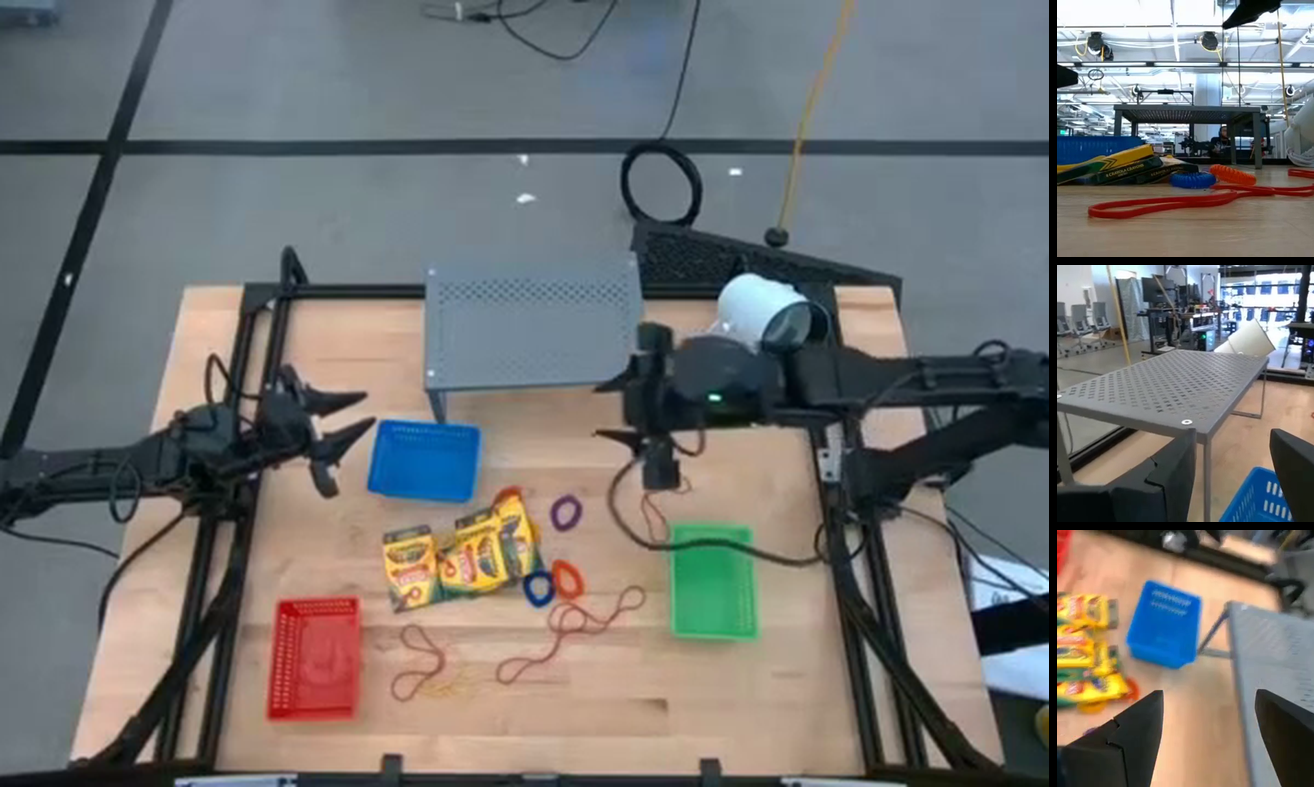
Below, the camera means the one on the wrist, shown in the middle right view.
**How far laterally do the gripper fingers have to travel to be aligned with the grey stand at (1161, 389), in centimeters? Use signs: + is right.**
-7.6

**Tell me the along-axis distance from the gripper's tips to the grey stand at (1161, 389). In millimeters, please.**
180

